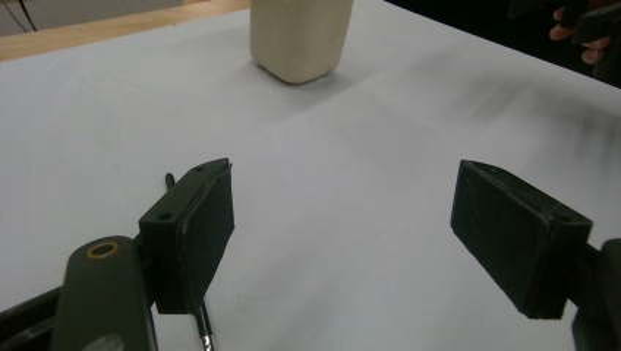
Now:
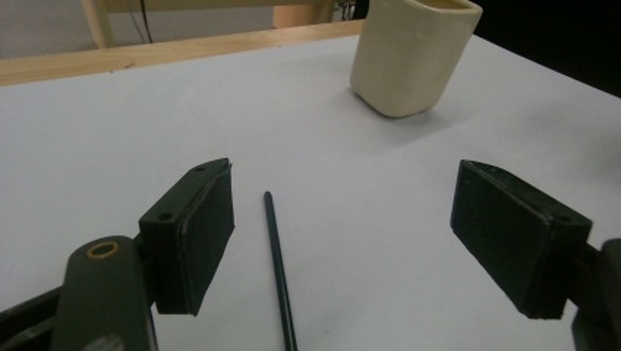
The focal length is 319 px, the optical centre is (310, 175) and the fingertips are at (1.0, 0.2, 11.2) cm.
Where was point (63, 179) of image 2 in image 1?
out of view
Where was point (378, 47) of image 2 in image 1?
[269, 15]
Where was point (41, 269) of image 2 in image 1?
out of view
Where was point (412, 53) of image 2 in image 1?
[301, 16]
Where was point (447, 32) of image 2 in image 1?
out of view
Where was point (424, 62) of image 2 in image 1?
[314, 24]
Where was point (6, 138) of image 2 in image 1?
out of view
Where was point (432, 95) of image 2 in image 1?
[332, 57]
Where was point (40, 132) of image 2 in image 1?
out of view
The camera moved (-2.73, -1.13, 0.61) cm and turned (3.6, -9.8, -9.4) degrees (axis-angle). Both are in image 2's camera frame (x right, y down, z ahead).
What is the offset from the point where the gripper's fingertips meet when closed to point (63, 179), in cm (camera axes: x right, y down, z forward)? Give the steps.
Match in image 1: out of view, so can't triangulate
Depth by eye ≈ 20.8 cm
Right of the camera ≈ -16.3 cm
Down from the camera ≈ 0.2 cm
From the fingertips = (right, down, depth) − fingertips = (-16.3, 0.2, 20.8) − (1.0, 0.2, 11.2) = (-17.3, 0.0, 9.6) cm
If I closed now, would that point be between the fingertips? no
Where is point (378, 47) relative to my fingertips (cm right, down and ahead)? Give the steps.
Match in image 1: (269, 15)
Lens distortion: small
With the camera's turn undone = (269, 15) rotated by (-3.6, 9.8, 9.4) degrees = (348, 39)
Disparity in x = 348 − 378 = -30 px
Pixels from centre = 348 − 310 = 38 px
Depth = (focal length × move right − pixels from centre × move ahead) / disparity = (319 × (-2.73) − 38 × 0.61) / (-30) = (-870.87 − 23.18) / (-30) = -894.05 / (-30) = 29.8 cm
Right of the camera ≈ 6.4 cm
Down from the camera ≈ -12.1 cm
From the fingertips = (right, down, depth) − fingertips = (6.4, -12.1, 29.8) − (1.0, 0.2, 11.2) = (5.4, -12.3, 18.6) cm
If I closed now, would that point be between the fingertips? no
